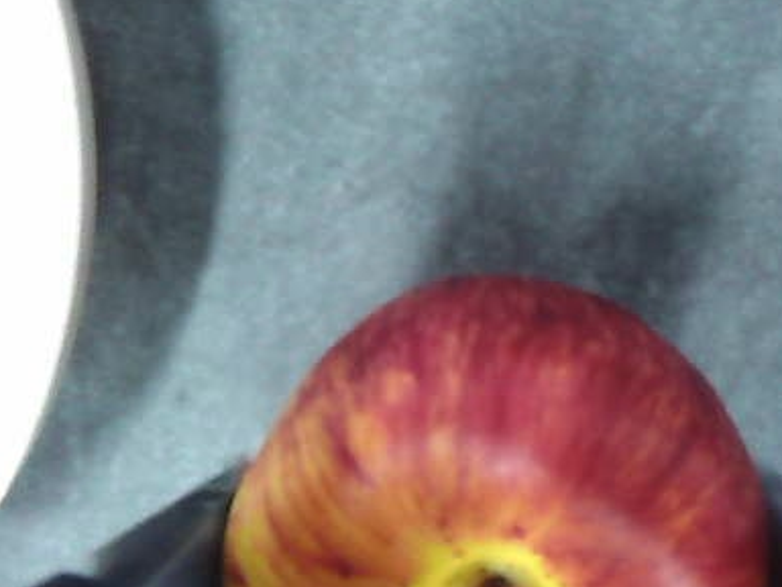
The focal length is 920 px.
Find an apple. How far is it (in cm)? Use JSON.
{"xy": [495, 526], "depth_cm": 9.8}
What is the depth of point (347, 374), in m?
0.106
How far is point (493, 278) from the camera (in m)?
0.117
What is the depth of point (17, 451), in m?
0.153
